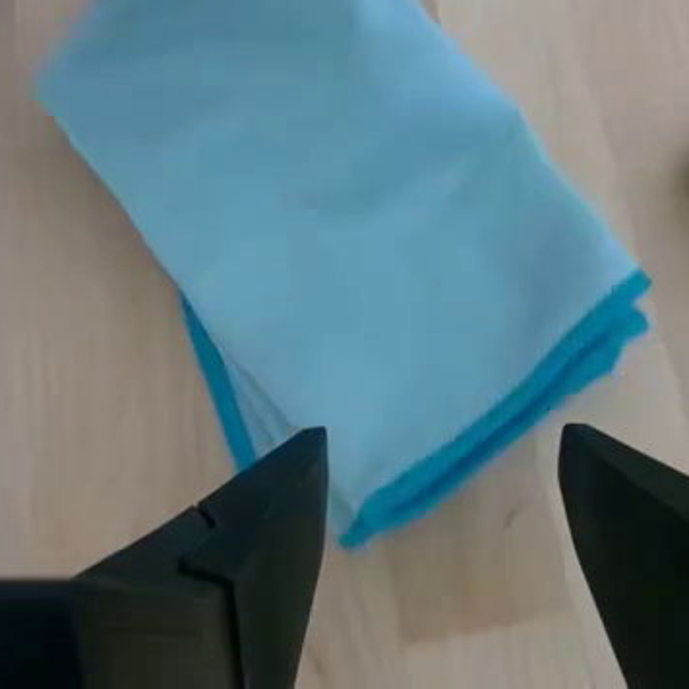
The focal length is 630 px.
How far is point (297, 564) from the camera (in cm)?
8.2
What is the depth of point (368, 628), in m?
0.166
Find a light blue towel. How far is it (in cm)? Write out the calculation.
Pixel: (411, 283)
Endpoints: (188, 309), (486, 81)
Apparent size = √((486 - 188)² + (309 - 81)²) = 375 px
Actual size ≈ 10.7 cm
Distance = focal length × actual size / apparent size = 630 × 10.7 / 375 = 18.0 cm
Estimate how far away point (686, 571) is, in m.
0.069
